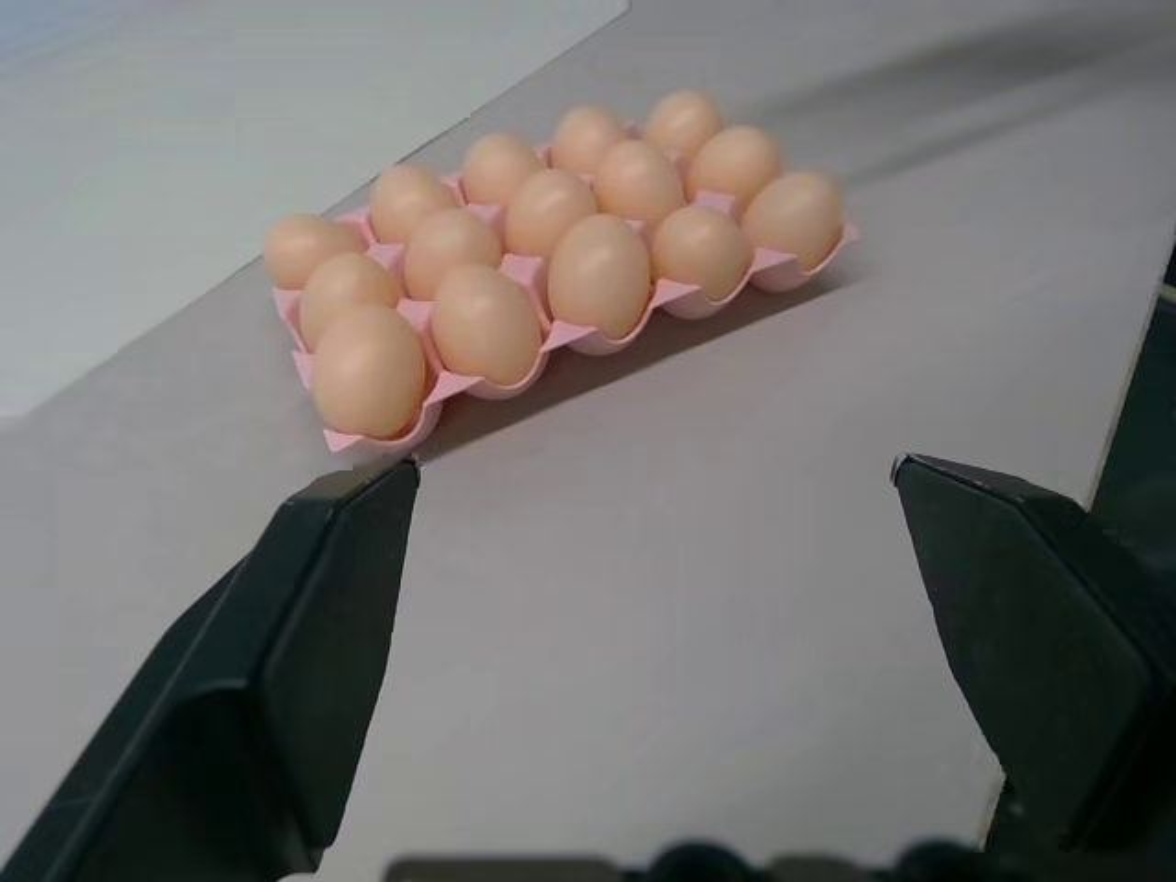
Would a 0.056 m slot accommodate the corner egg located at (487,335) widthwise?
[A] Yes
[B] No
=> A
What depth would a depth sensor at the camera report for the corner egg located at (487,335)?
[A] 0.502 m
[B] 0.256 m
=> B
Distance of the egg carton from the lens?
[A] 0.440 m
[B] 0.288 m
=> B
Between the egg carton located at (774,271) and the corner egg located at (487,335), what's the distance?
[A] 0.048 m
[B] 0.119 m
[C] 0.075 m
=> B
